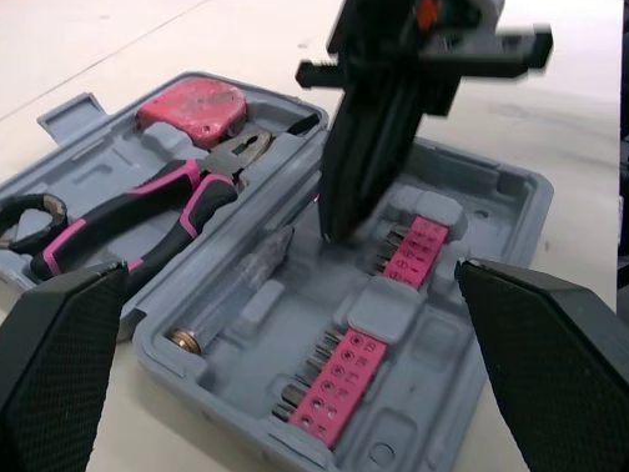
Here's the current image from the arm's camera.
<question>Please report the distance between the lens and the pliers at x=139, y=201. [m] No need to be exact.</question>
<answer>The pliers at x=139, y=201 sits about 0.25m away.</answer>
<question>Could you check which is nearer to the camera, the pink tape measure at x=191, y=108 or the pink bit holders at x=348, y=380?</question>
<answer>The nearer one is the pink bit holders.</answer>
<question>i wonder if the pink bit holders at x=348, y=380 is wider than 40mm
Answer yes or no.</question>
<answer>no</answer>
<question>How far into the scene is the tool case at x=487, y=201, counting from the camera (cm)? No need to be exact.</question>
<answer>It's 25cm away.</answer>
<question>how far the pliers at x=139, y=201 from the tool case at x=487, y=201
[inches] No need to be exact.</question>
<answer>Roughly 7in in a straight line.</answer>
